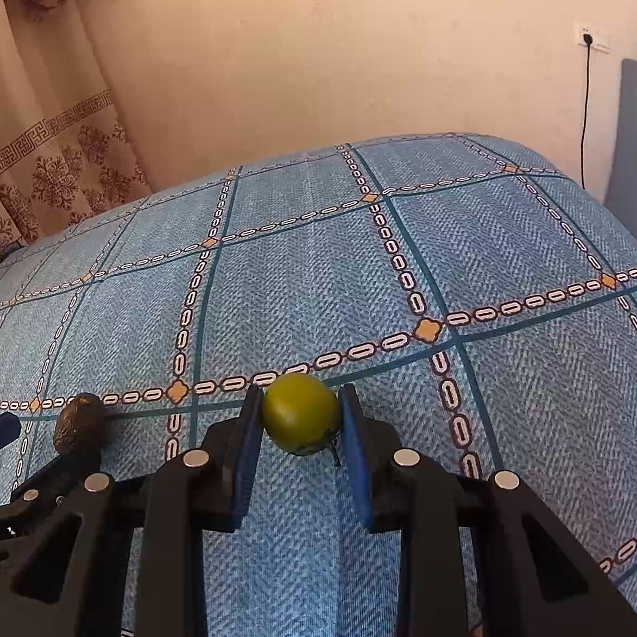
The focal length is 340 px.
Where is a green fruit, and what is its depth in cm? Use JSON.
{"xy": [299, 410], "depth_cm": 10.2}
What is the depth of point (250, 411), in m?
0.099
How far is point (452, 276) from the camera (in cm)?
16.0
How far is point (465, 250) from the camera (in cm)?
16.9
